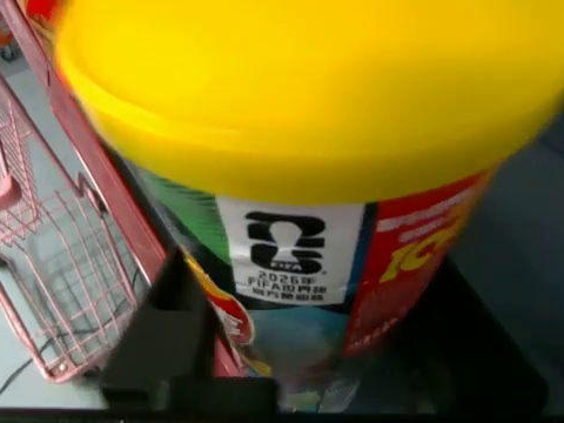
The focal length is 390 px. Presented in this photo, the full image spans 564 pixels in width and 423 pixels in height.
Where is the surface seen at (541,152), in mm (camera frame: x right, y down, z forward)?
(209, -48, 320)

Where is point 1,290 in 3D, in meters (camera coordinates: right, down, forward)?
(-0.872, 0.247, 1.174)

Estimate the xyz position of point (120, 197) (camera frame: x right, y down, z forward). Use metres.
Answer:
(-0.125, -0.010, 0.297)

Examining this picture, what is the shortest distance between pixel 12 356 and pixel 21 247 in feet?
1.141

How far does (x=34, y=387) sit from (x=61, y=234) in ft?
1.521

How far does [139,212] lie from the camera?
11.09 inches

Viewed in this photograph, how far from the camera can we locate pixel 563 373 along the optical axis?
8.79 inches

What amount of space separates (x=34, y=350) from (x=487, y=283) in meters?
1.232

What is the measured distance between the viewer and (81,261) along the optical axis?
1.221 m

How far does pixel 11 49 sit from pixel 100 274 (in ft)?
5.335

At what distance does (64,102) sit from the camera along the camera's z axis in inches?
14.73

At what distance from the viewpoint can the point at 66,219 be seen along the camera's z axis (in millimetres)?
1297

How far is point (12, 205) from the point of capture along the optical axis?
22.24 inches

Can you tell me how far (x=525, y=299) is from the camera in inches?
9.75

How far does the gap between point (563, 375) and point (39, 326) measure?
1291 millimetres

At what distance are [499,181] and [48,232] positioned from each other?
135.5cm

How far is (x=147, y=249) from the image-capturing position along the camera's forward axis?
0.274 metres

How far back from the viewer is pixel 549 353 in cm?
22.9
